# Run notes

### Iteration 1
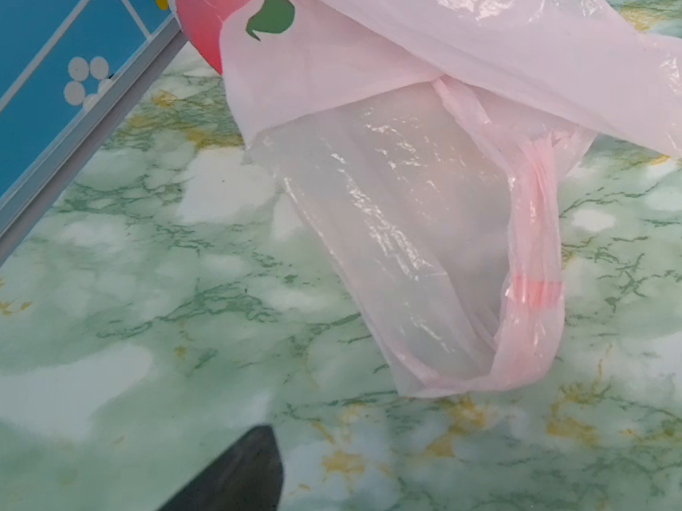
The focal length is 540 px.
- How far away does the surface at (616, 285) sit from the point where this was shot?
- 19.1 cm
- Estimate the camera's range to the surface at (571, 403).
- 17.7 cm
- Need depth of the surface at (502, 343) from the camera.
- 15.3 cm

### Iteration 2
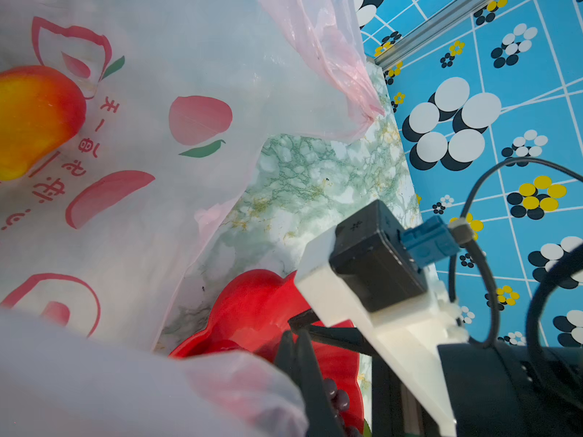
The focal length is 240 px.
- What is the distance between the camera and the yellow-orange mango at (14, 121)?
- 15.4 cm

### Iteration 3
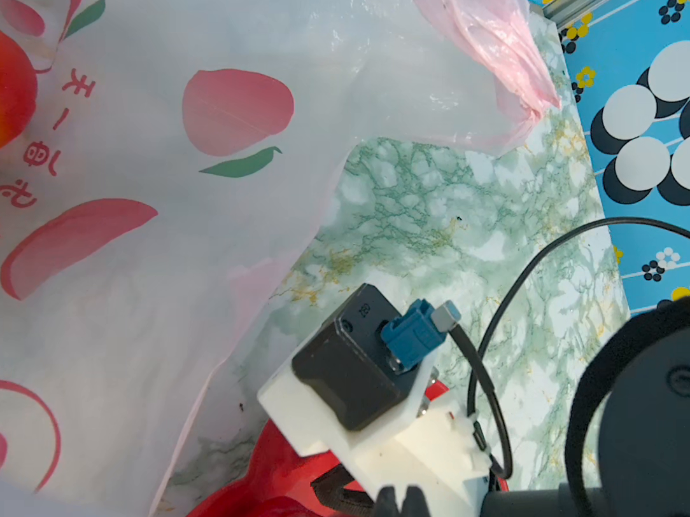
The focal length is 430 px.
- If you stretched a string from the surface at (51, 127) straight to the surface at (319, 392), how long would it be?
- 19.3 cm

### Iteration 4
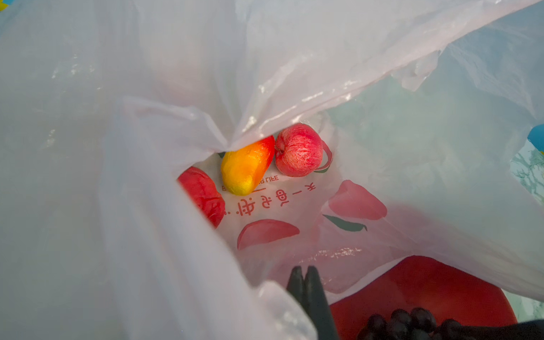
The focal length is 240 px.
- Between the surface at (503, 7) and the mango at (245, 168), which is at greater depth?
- the mango at (245, 168)
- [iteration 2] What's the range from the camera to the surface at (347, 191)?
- 45.3 cm
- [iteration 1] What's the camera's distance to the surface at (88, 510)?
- 21.4 cm
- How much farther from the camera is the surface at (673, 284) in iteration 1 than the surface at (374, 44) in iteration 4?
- 10.0 cm
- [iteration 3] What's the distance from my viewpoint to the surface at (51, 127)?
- 23.2 cm
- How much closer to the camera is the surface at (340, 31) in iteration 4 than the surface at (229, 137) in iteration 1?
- 20.6 cm
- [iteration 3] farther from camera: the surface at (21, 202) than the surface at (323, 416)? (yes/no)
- yes
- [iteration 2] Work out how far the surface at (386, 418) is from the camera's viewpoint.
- 11.6 cm
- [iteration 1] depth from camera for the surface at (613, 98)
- 15.0 cm
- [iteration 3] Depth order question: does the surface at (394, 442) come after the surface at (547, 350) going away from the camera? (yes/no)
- no
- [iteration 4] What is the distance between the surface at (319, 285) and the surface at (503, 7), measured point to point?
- 12.3 cm
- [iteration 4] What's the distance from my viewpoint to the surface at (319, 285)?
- 8.1 cm
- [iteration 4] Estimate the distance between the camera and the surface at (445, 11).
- 7.8 cm
